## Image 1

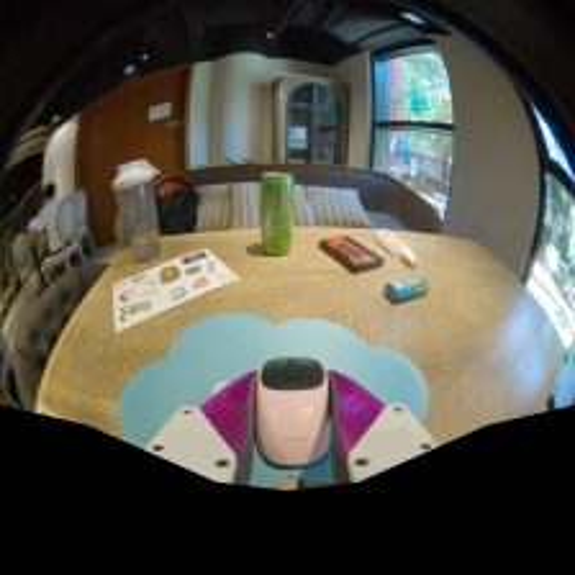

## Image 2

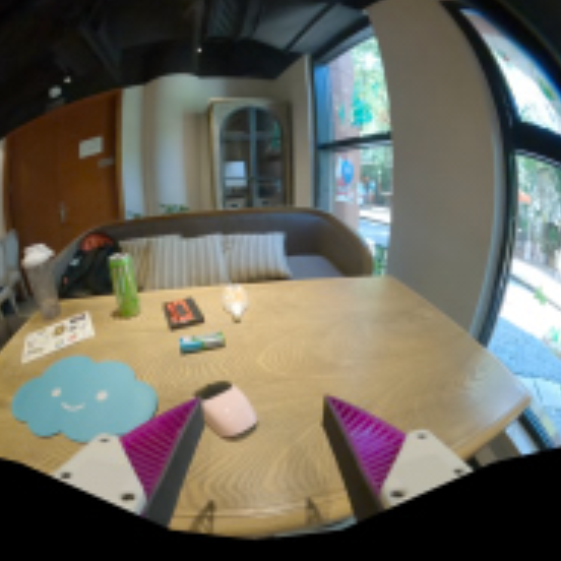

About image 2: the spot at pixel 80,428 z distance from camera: 10 inches
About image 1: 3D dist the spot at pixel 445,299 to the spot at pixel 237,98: 114 inches
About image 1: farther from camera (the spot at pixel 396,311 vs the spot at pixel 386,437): the spot at pixel 396,311
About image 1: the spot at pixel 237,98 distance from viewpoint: 75 inches
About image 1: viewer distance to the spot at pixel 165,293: 13 inches
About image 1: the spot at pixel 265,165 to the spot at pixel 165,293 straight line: 51 inches
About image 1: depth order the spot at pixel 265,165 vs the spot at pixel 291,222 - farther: the spot at pixel 265,165
